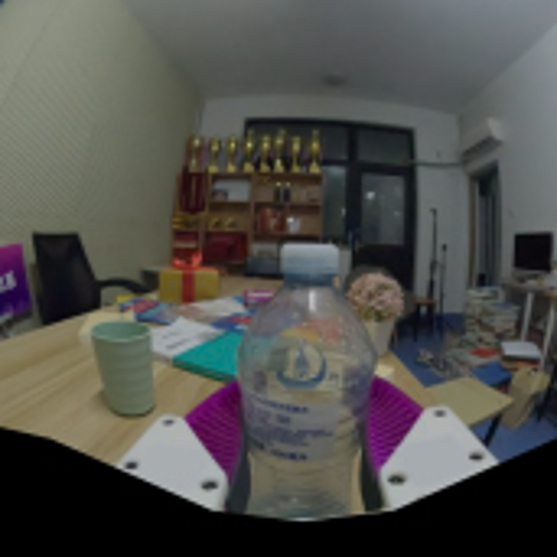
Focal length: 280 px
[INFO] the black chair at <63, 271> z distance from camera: 4.1 ft
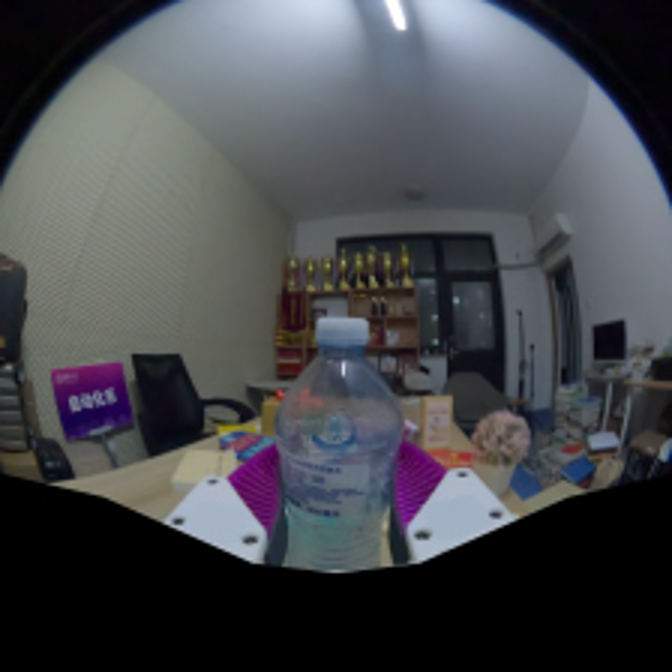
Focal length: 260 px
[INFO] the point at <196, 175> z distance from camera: 6.0 ft
